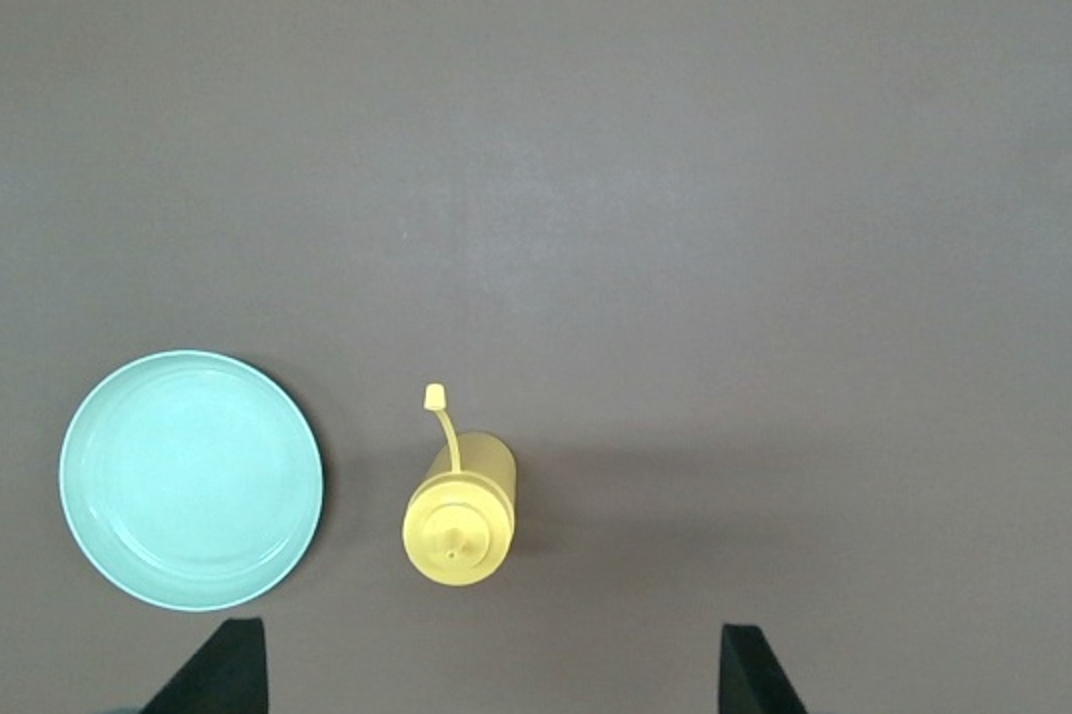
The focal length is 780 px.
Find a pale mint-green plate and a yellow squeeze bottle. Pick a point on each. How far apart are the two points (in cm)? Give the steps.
Pale mint-green plate: at (193, 473), depth ~ 59.2 cm
Yellow squeeze bottle: at (459, 519), depth ~ 42.9 cm
Offset across the image ~ 22.4 cm
Depth offset = 59.2 - 42.9 = 16.3 cm
Total distance = sqrt(offset across the image**2 + depth offset**2) = sqrt(22.4**2 + 16.3**2) = 27.7 cm
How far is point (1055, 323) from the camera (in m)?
0.591
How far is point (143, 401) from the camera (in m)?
0.584
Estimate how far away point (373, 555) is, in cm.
60.5
